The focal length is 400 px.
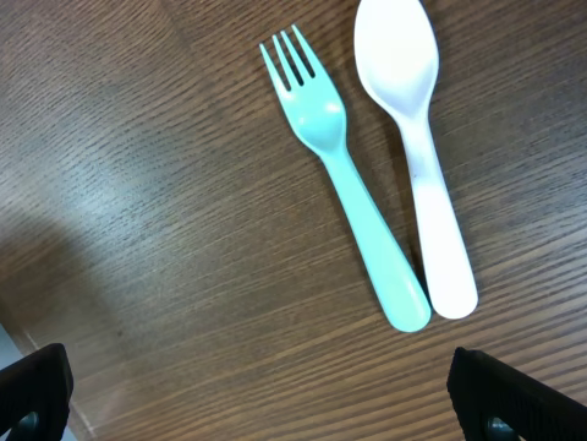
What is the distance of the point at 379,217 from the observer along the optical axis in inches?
7.61

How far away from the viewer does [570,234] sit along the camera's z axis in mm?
194

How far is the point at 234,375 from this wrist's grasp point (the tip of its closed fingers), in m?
0.16

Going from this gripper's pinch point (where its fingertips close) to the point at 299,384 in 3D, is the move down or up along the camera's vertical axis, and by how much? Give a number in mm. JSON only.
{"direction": "down", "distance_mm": 63}

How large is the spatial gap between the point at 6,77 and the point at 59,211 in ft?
0.25

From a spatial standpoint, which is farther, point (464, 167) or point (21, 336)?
point (21, 336)

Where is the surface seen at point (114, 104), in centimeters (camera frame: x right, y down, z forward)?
(-9.2, -5.9, 19.7)

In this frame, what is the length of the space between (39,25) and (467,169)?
22.1 cm

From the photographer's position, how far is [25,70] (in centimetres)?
19.6

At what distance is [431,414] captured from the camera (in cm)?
23.3

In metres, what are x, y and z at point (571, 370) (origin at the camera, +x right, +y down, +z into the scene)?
(0.145, 0.078, 0.215)

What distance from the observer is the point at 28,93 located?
0.20 metres

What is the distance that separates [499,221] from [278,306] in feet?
0.40

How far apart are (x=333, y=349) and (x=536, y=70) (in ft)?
0.55

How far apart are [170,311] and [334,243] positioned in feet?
0.35

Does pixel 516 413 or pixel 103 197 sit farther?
pixel 103 197

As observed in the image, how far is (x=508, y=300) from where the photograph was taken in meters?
0.21

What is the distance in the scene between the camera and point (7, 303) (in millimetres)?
243

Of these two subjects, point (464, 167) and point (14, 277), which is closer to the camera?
point (464, 167)

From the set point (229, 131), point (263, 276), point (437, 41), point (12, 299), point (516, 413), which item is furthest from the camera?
point (12, 299)

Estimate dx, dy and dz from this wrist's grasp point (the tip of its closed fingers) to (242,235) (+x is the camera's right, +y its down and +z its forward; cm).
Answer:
(-2.1, -2.6, 11.7)

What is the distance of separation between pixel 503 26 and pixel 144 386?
27.5 centimetres

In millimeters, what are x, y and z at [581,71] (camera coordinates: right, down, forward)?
(121, -63, 173)

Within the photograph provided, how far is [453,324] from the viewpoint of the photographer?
0.21 metres

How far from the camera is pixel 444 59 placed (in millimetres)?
176

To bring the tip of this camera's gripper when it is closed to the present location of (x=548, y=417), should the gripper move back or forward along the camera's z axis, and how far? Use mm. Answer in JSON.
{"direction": "back", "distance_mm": 28}

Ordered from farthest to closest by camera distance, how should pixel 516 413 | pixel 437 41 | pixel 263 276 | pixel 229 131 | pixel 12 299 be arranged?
pixel 12 299, pixel 263 276, pixel 229 131, pixel 437 41, pixel 516 413
